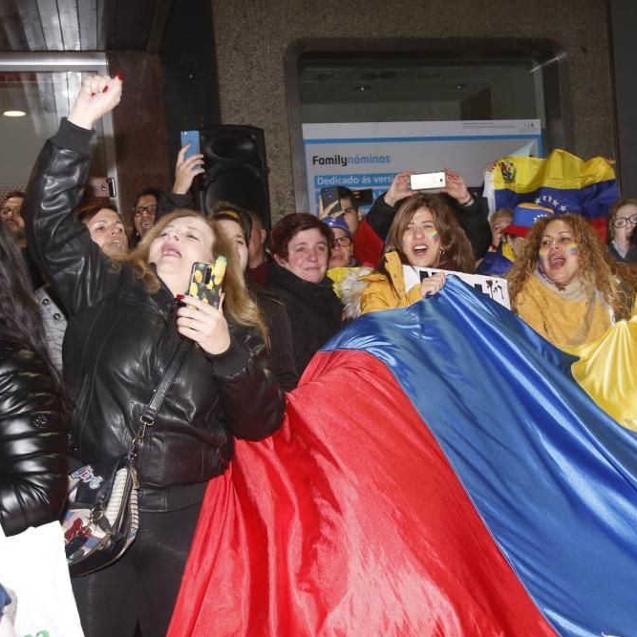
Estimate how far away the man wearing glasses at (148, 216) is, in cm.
593.0
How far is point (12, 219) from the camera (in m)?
5.56
